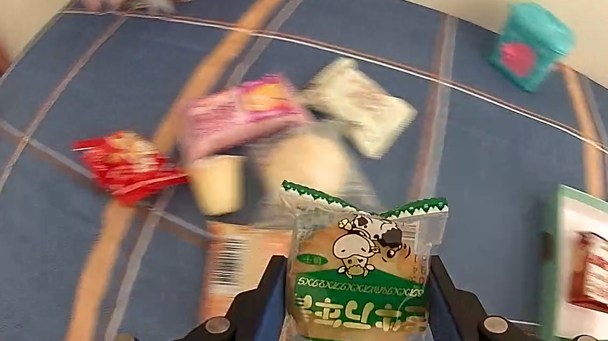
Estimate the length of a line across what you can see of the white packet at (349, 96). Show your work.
True span: about 9.7 cm
Endpoints: (319, 71), (397, 138)
Apparent span = sqrt((397 - 319)^2 + (138 - 71)^2) = 103 px
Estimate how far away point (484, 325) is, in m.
0.076
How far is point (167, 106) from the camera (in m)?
0.273
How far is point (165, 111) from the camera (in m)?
0.270
